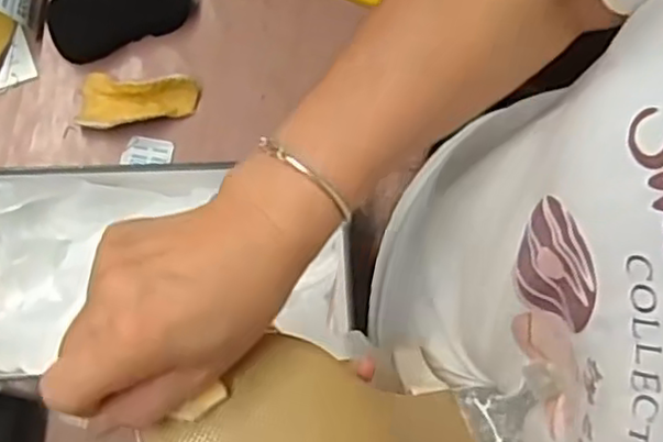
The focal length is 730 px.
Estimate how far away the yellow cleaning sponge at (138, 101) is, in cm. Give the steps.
Opposite edges: (78, 100), (199, 103)
True size ≈ 10.5 cm
Size in the image = √((199 − 78)² + (103 − 100)²) = 121 px
Depth = focal length × true size / size in the image = 730 × 10.5 / 121 = 63.3 cm
